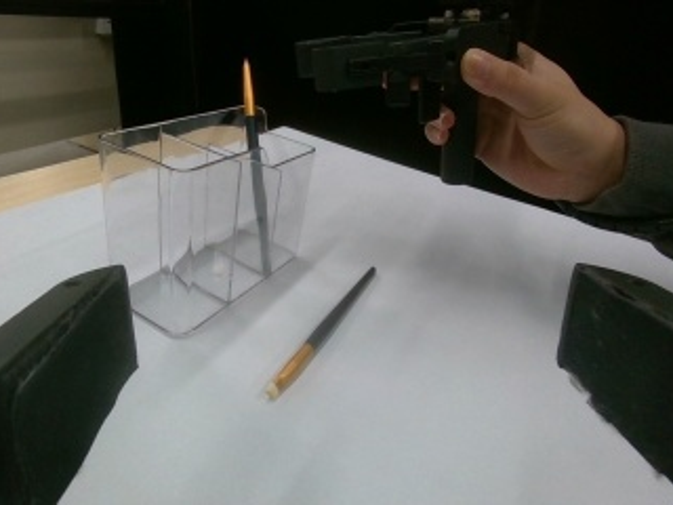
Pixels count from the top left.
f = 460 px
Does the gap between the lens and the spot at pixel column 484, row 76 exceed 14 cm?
Yes.
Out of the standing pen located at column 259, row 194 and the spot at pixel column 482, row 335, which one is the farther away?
The spot at pixel column 482, row 335 is more distant.
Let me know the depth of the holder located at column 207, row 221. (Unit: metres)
The camera is 0.227 m from the holder located at column 207, row 221.
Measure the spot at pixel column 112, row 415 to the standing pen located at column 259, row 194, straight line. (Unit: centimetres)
I get 13.7 cm.
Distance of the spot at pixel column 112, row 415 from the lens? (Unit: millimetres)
It's about 200 mm away.
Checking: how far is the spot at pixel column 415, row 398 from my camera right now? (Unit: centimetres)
Depth: 24.6 cm.
